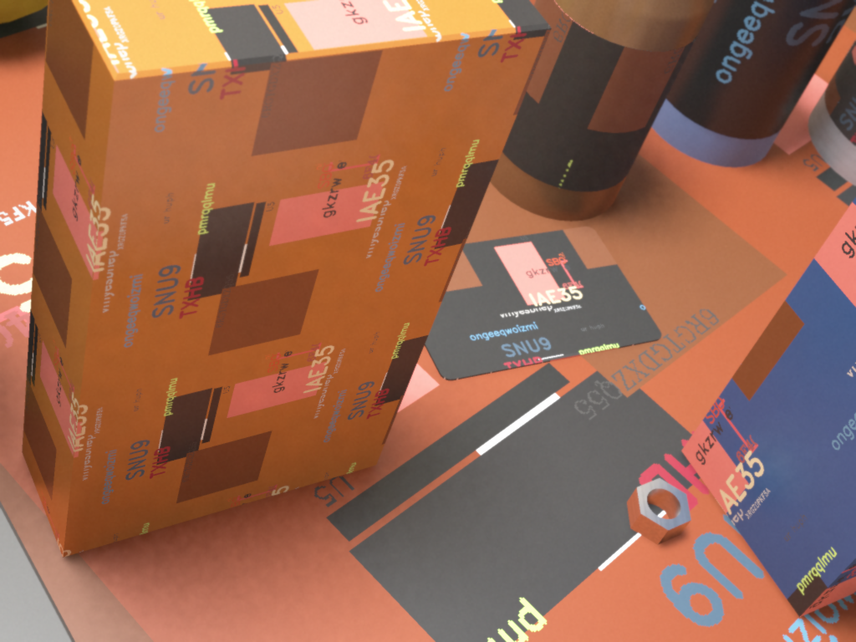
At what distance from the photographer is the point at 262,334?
12.04 inches

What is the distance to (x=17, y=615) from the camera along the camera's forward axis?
0.244 m

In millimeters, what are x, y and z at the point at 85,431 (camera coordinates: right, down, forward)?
(-78, 25, 302)

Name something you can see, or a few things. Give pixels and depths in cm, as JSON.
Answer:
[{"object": "nut", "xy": [663, 500], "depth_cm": 40.0}, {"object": "card", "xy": [534, 304], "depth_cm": 44.5}]

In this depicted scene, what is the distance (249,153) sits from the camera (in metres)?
0.256

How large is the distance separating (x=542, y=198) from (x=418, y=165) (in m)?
0.191

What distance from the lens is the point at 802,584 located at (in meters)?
0.385

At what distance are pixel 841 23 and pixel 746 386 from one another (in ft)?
0.560

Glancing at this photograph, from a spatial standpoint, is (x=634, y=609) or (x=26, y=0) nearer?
(x=634, y=609)

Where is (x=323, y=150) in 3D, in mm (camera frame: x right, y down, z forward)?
(-21, -34, 266)

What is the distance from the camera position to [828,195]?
531mm

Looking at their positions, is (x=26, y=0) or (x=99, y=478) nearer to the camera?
(x=99, y=478)

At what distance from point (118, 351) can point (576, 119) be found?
21.1 centimetres

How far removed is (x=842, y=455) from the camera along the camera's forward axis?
360 mm

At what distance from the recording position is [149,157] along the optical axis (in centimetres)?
24.4

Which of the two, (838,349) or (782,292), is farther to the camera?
(782,292)

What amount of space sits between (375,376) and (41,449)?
3.43 inches

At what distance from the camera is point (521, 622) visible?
364mm
